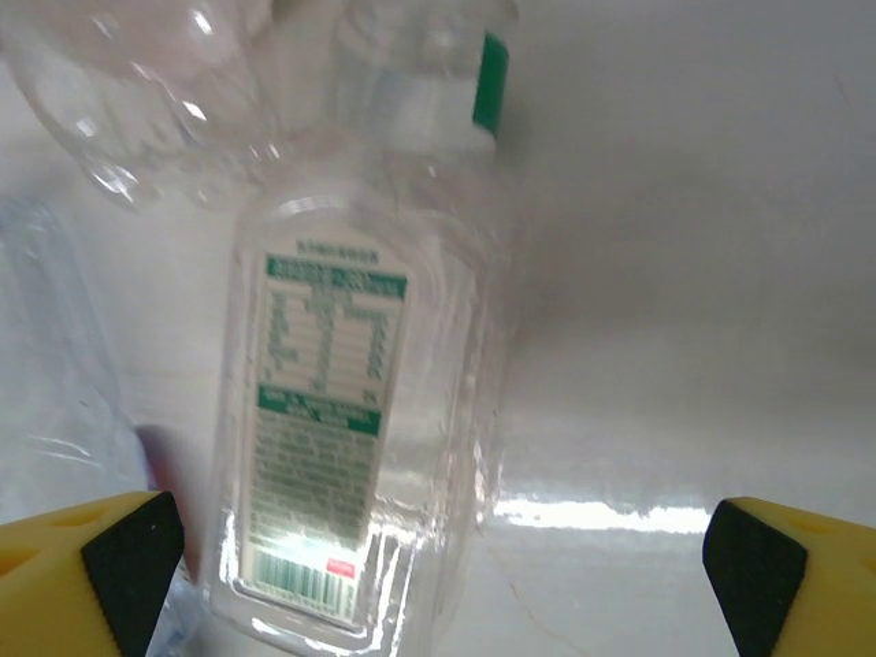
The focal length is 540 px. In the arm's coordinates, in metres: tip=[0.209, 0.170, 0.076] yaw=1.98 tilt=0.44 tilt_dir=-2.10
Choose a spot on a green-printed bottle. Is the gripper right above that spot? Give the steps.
Green-printed bottle: at (329, 452)
Spot straight below the gripper: (500, 423)
Offset right in the picture ≈ -0.024 m
Offset up in the picture ≈ 0.008 m (measured parallel to the ground, though from here the point appears below the landing spot)
Picture right, in the arm's axes = (cos(yaw), sin(yaw)) = (cos(1.98), sin(1.98)) = (-0.398, 0.917)
Picture up, in the arm's axes = (-sin(yaw), cos(yaw)) = (-0.917, -0.398)
Move = offset right × picture right + offset up × picture up = -0.024 × (-0.398, 0.917) + 0.008 × (-0.917, -0.398) = (0.002, -0.025) m
Target = tip + move = (0.209, 0.170) + (0.002, -0.025) = (0.211, 0.145) m
Length of the move = √(0.002² + (-0.025)²) = 0.025 m
Lined up (within 0.02 m)? 0.025 ≥ 0.02, so no
